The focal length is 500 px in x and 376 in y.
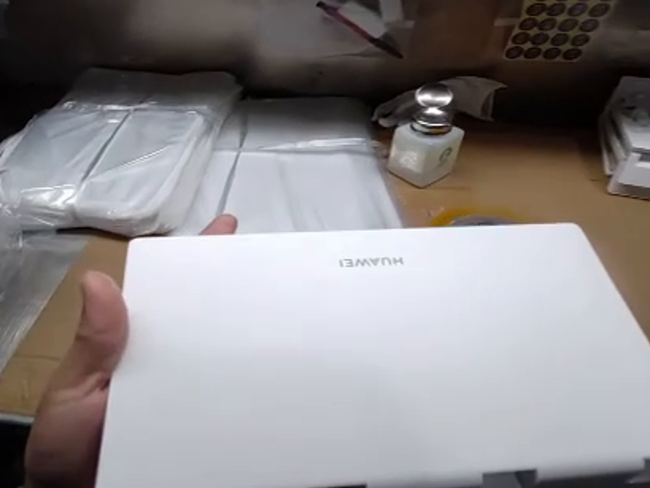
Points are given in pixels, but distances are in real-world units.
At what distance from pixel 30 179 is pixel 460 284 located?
433mm

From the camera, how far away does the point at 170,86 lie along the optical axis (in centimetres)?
59.9

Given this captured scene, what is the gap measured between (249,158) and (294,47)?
0.216 metres

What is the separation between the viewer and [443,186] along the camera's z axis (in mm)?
538

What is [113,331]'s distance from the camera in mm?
201

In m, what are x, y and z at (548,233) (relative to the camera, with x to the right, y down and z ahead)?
(0.114, -0.008, 0.263)

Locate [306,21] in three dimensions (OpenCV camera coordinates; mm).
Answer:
(-22, -364, 568)

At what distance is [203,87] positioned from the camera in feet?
1.980

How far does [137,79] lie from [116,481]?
1.973 ft

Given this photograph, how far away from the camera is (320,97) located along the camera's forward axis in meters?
0.625

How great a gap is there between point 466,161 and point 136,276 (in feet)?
1.464

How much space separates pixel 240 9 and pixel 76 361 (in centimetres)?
59.4

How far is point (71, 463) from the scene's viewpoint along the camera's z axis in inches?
7.87

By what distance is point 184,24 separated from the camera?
0.595 m

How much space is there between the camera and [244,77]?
621 mm

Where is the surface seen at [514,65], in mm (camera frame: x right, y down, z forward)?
(225, -278, 565)

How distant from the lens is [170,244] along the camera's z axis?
0.235 meters
